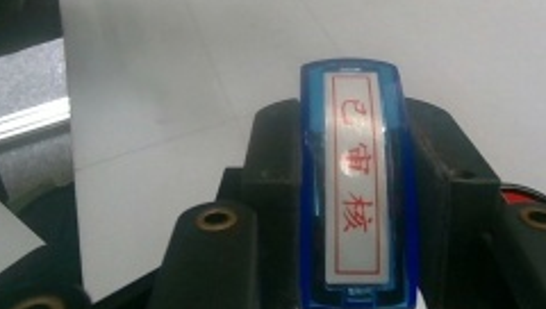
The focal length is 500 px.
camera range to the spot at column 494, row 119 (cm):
31
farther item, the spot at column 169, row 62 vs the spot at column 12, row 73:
spot at column 12, row 73
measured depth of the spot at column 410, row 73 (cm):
34
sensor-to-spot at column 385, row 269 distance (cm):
8
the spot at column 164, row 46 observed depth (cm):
39
